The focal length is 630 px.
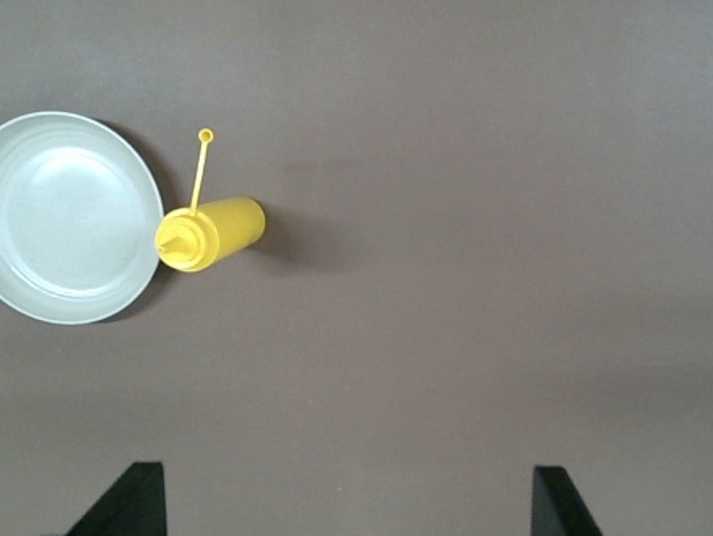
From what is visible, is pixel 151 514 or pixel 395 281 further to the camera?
pixel 395 281

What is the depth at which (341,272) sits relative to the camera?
60.4 centimetres

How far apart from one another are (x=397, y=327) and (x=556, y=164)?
214mm

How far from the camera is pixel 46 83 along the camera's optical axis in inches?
23.71

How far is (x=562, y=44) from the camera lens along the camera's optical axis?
54.6cm

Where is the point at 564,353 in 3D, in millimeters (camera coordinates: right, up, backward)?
(200, -82, -596)

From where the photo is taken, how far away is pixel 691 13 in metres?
0.53

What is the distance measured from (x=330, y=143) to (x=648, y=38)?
301mm

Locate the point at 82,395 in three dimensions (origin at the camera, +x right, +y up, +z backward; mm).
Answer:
(-278, -129, -657)

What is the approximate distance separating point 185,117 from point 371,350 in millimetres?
281

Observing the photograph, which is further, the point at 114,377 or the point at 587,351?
the point at 114,377

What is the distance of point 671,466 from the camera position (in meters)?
0.60

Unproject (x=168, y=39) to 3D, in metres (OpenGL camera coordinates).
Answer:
(-0.173, 0.210, -0.583)

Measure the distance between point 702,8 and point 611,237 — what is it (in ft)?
0.71

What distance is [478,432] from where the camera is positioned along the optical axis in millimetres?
620

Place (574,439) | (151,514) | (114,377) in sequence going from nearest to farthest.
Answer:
(151,514)
(574,439)
(114,377)

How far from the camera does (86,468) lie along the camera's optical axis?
672mm

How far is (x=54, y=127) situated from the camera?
1.948 ft

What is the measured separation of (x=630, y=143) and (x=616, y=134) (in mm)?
16

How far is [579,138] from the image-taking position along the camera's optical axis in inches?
22.01

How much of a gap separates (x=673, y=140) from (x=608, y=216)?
0.09 m

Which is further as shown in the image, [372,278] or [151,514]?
[372,278]

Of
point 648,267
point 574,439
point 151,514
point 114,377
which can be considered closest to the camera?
point 151,514
